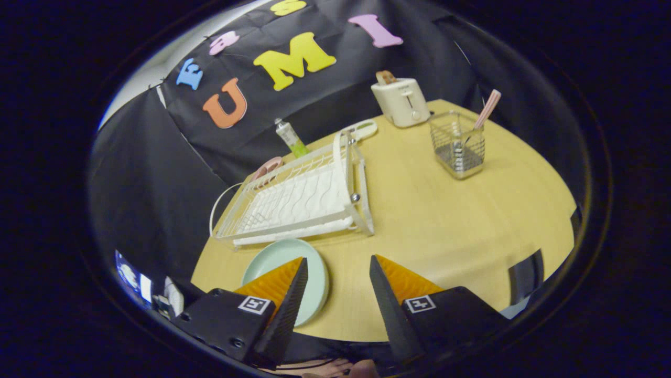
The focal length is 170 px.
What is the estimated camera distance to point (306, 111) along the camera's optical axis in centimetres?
72.3

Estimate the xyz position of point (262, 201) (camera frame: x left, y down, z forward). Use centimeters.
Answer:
(25.3, 3.1, 50.7)

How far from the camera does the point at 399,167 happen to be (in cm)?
33.4

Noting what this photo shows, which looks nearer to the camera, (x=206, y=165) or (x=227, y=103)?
(x=227, y=103)

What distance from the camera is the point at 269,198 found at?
499mm

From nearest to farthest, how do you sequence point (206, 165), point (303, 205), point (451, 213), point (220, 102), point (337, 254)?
point (451, 213) < point (337, 254) < point (303, 205) < point (220, 102) < point (206, 165)

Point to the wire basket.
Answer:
[456,144]

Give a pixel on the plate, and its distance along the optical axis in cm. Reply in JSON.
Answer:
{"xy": [272, 256], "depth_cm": 28.3}

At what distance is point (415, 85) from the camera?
348 mm

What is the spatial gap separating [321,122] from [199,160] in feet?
2.69

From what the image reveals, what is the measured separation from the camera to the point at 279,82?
60.3 cm

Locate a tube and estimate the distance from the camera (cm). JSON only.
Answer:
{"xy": [289, 137], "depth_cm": 56.8}

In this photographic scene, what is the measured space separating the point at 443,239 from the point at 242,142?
1046 millimetres

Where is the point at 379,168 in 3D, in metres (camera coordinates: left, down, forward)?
(-0.087, -0.064, 0.365)

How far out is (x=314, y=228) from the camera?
0.26 metres

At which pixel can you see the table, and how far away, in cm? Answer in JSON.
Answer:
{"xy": [419, 210], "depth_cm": 22.8}

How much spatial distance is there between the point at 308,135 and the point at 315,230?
0.71 meters

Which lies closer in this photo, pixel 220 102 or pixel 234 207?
pixel 234 207

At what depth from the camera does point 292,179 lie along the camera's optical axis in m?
0.49

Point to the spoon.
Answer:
[486,110]

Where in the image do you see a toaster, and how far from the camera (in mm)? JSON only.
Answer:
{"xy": [401, 101], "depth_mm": 397}

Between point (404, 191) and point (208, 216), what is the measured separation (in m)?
1.05

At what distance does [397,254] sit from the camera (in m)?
0.19
